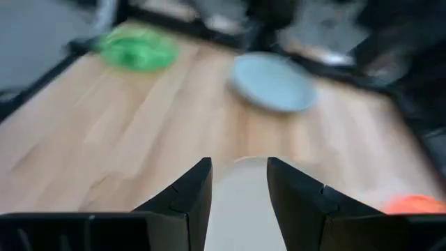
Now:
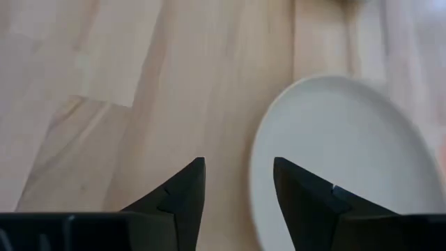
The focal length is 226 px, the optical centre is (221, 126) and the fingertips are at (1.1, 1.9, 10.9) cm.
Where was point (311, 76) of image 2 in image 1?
[258, 155]
